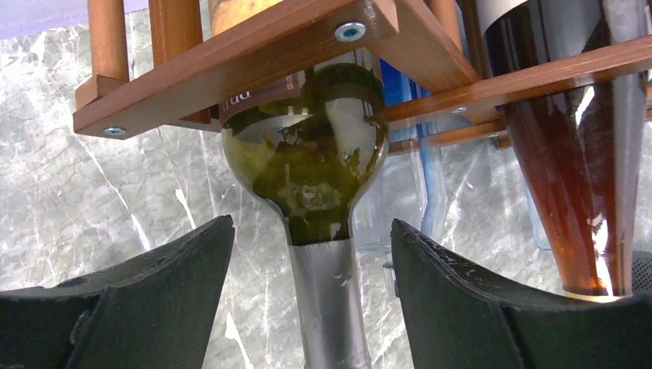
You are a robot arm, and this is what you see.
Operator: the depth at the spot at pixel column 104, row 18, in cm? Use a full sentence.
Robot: From the viewpoint of this photo, the spot at pixel column 104, row 18 is 13 cm away.
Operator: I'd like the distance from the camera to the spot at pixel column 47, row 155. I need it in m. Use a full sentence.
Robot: The estimated depth of the spot at pixel column 47, row 155 from the camera is 0.26 m.
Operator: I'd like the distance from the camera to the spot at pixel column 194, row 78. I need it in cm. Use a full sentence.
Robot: Looking through the camera, the spot at pixel column 194, row 78 is about 9 cm away.
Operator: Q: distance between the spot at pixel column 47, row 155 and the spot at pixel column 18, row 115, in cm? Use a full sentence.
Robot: The Euclidean distance from the spot at pixel column 47, row 155 to the spot at pixel column 18, row 115 measures 4 cm.
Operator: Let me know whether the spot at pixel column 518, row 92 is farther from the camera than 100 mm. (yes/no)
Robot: yes
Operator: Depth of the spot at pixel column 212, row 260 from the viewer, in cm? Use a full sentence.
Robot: From where the picture was taken, the spot at pixel column 212, row 260 is about 12 cm away.
